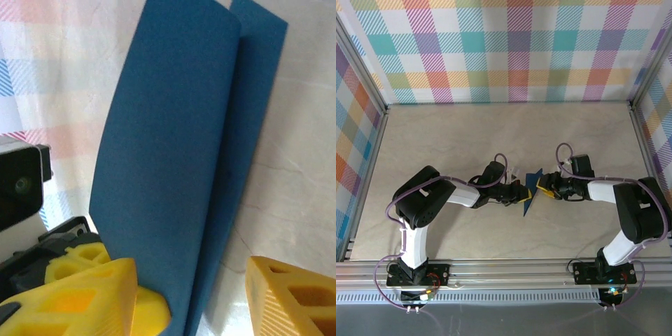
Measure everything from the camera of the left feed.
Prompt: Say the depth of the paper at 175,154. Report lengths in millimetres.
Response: 101 millimetres

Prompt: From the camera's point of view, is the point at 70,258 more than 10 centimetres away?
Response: yes

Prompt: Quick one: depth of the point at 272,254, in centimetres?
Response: 10.0 centimetres

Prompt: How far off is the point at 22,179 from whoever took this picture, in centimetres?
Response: 15.0 centimetres

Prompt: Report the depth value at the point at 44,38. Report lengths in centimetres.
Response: 30.6 centimetres

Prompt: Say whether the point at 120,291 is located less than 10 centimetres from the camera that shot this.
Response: yes

